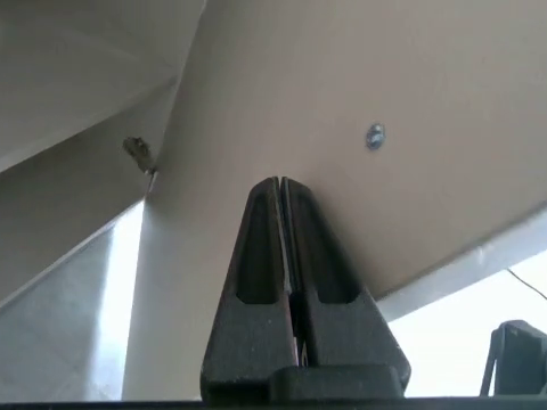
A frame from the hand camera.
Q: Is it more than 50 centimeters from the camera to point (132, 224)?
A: Yes
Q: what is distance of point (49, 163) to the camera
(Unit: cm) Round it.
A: 62
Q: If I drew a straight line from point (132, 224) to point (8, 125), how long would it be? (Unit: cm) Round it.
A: 44
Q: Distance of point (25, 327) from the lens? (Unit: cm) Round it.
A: 58
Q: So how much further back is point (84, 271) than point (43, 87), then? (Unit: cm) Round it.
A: 28
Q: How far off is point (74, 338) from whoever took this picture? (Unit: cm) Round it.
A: 61
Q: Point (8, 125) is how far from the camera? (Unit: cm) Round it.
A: 34
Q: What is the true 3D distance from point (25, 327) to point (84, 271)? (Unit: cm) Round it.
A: 13
